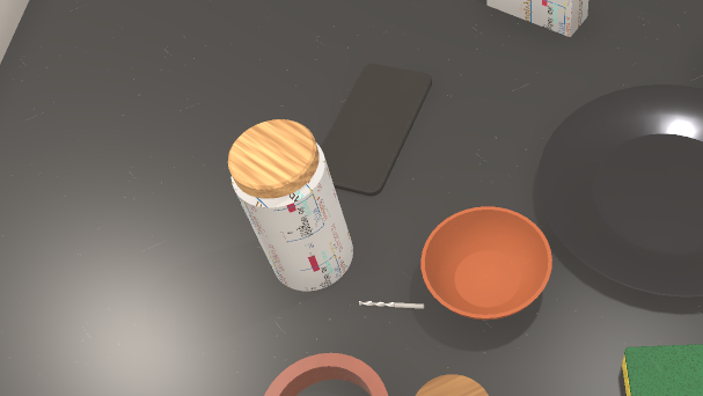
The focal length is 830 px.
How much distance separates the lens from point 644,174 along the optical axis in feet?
2.288

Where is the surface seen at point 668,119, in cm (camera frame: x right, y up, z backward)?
(28.3, 7.0, -72.1)

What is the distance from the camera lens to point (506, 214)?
66.7 cm

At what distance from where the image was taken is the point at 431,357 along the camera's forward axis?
638mm

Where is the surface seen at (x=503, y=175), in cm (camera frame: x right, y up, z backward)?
(13.5, 2.0, -72.8)

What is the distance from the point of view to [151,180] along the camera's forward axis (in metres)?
0.797

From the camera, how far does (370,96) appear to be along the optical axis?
2.628 ft

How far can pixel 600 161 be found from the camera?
2.340ft

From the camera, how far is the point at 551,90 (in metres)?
0.776

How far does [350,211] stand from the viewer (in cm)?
73.4

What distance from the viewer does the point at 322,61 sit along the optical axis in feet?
2.798
